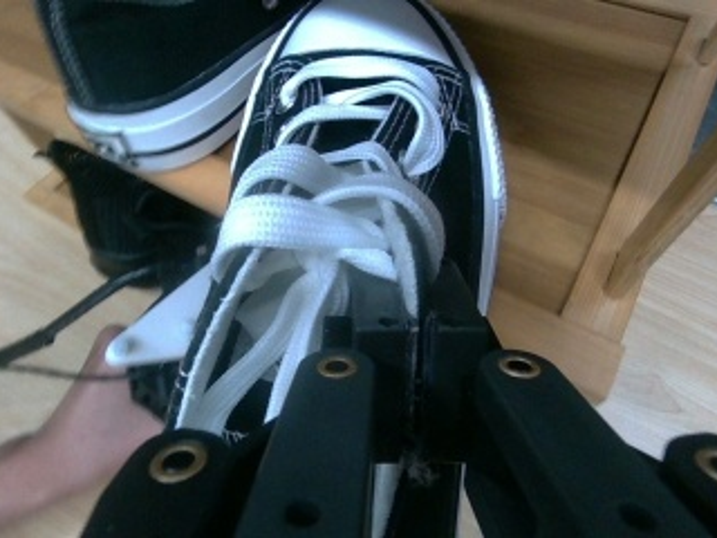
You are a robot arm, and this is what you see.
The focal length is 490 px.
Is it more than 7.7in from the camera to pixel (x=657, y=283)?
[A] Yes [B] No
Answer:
A
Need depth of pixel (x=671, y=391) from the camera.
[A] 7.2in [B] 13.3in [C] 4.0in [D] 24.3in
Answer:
B
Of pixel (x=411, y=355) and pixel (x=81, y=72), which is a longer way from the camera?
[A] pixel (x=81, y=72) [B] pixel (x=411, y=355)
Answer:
A
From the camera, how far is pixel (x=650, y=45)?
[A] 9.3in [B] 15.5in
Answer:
A
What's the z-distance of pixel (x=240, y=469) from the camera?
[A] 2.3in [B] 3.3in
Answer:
A
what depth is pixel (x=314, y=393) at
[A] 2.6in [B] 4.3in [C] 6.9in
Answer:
A
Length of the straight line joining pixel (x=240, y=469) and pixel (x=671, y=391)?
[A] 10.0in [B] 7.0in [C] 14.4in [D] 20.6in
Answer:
C
